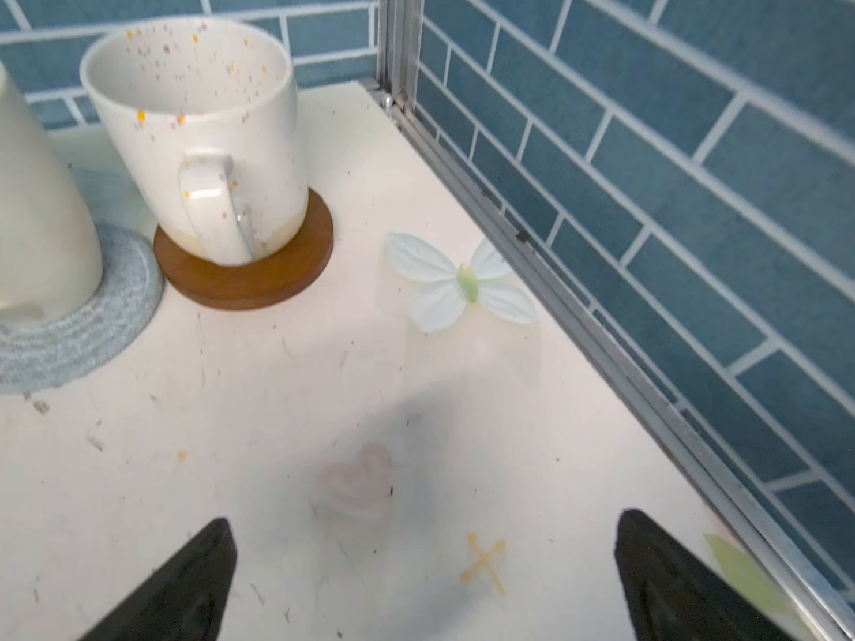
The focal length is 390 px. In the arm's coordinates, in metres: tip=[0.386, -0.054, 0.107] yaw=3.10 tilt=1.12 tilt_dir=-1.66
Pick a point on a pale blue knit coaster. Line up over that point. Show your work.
Pale blue knit coaster: pixel (2, 358)
Spot straight below the gripper: (395, 575)
Error right in the image ≈ -0.203 m
Error up in the image ≈ 0.088 m
Image right, in the arm's axes = (cos(yaw), sin(yaw)) = (cos(3.10), sin(3.10)) = (-0.999, 0.042)
Image up, in the arm's axes = (-sin(yaw), cos(yaw)) = (-0.042, -0.999)
Move = error right · image right + error up · image up = -0.203 · (-0.999, 0.042) + 0.088 · (-0.042, -0.999) = (0.199, -0.096) m
Target = tip + move = (0.386, -0.054) + (0.199, -0.096) = (0.585, -0.150) m
Length of the move = √(0.199² + (-0.096)²) = 0.221 m
Already lined up (within 0.02 m)? 0.221 ≥ 0.02, so no
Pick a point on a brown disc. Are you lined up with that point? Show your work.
Brown disc: pixel (251, 286)
Spot straight below the gripper: (395, 575)
Error right in the image ≈ -0.090 m
Error up in the image ≈ 0.135 m
Image right, in the arm's axes = (cos(yaw), sin(yaw)) = (cos(3.10), sin(3.10)) = (-0.999, 0.042)
Image up, in the arm's axes = (-sin(yaw), cos(yaw)) = (-0.042, -0.999)
Move = error right · image right + error up · image up = -0.090 · (-0.999, 0.042) + 0.135 · (-0.042, -0.999) = (0.084, -0.139) m
Target = tip + move = (0.386, -0.054) + (0.084, -0.139) = (0.470, -0.193) m
Length of the move = √(0.084² + (-0.139)²) = 0.162 m
Lined up (within 0.02 m)? 0.162 ≥ 0.02, so no
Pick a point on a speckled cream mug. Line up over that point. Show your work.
Speckled cream mug: pixel (190, 84)
Spot straight below the gripper: (395, 575)
Error right in the image ≈ -0.126 m
Error up in the image ≈ 0.214 m
Image right, in the arm's axes = (cos(yaw), sin(yaw)) = (cos(3.10), sin(3.10)) = (-0.999, 0.042)
Image up, in the arm's axes = (-sin(yaw), cos(yaw)) = (-0.042, -0.999)
Move = error right · image right + error up · image up = -0.126 · (-0.999, 0.042) + 0.214 · (-0.042, -0.999) = (0.117, -0.219) m
Target = tip + move = (0.386, -0.054) + (0.117, -0.219) = (0.503, -0.273) m
Length of the move = √(0.117² + (-0.219)²) = 0.248 m
Already lined up (within 0.02 m)? 0.248 ≥ 0.02, so no
